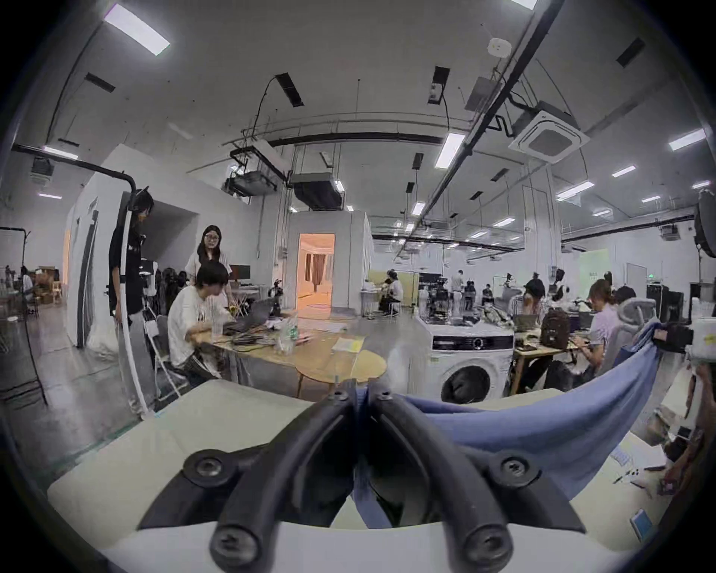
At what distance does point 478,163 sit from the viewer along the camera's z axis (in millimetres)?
5457

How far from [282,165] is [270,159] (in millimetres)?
396

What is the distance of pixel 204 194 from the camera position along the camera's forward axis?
3.60m

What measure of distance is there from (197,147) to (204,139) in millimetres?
339

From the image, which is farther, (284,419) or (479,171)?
(479,171)

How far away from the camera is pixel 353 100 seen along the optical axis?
11.772ft

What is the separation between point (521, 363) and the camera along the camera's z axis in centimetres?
111.3

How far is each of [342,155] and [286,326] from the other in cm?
670.3

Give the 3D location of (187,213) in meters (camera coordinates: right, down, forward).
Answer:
(-3.574, -1.550, 3.332)

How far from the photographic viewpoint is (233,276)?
173.65 inches

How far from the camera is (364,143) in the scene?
5393mm

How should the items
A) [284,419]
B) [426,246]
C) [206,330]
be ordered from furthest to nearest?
[426,246], [206,330], [284,419]

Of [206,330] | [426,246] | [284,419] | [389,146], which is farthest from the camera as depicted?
[426,246]

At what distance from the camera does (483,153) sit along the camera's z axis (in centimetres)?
484.7

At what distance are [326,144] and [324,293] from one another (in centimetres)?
453.2

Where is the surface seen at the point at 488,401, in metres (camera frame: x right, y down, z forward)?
(0.664, 0.581, 0.850)

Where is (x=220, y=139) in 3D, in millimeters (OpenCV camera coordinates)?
(-4023, -4326, 4351)

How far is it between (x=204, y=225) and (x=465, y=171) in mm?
7928

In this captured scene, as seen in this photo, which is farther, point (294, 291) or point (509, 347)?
point (294, 291)

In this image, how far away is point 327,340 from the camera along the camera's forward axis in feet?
4.15

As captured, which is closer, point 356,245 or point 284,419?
point 284,419

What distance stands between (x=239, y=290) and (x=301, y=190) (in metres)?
2.78

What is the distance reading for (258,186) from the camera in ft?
15.47
